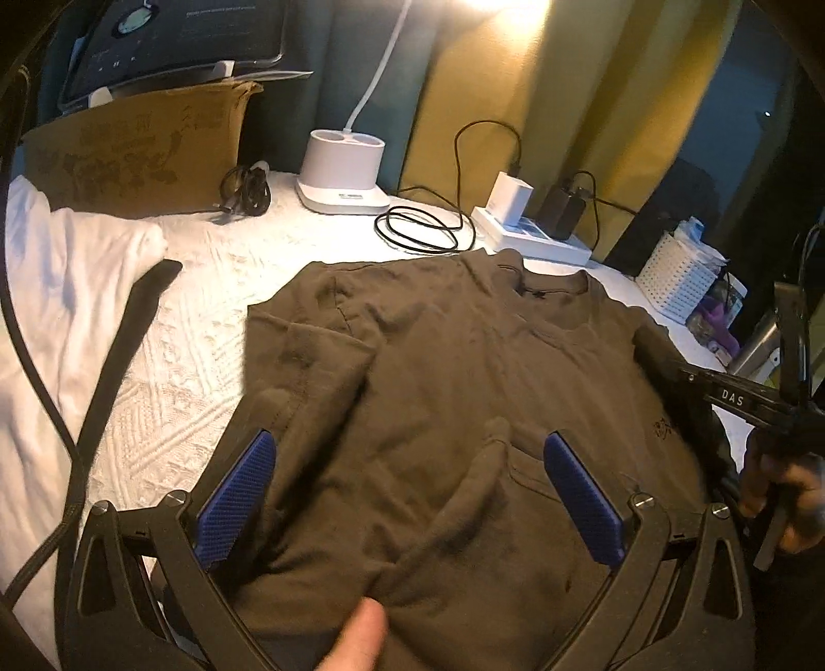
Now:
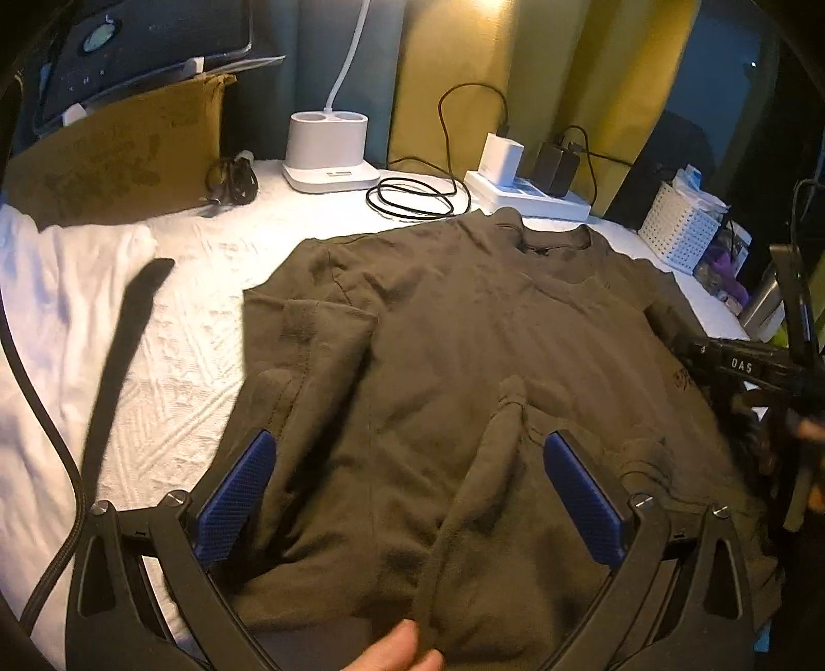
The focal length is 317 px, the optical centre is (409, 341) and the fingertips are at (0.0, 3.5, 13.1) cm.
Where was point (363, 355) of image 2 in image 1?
[359, 385]
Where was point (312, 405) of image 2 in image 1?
[307, 428]
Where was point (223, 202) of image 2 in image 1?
[235, 211]
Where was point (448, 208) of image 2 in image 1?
[452, 243]
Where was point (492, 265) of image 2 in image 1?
[490, 305]
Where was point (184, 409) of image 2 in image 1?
[181, 416]
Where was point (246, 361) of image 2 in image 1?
[246, 377]
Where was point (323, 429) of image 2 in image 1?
[315, 452]
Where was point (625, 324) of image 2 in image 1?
[613, 373]
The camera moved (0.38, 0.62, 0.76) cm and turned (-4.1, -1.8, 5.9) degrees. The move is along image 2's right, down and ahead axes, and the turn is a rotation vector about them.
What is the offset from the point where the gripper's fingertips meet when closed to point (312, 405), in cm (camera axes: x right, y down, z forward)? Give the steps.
Same point in image 1: (307, 428)
Lens distortion: too large to triangulate
Depth ~ 11.7 cm
Right of the camera ~ -3.8 cm
Down from the camera ~ 2.5 cm
Offset = (right, down, depth) - fingertips = (-3.8, 2.5, 11.7) - (0.0, 3.5, 13.1) = (-3.8, -1.0, -1.4) cm
Would closing now pinch that exact spot? maybe
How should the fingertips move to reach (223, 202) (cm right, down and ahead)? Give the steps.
Same point in image 1: (235, 211)
Lens distortion: too large to triangulate
Depth ~ 24.3 cm
Right of the camera ~ -17.8 cm
Down from the camera ~ -13.2 cm
Offset = (right, down, depth) - fingertips = (-17.8, -13.2, 24.3) - (0.0, 3.5, 13.1) = (-17.8, -16.7, 11.2) cm
Would closing now pinch that exact spot? no
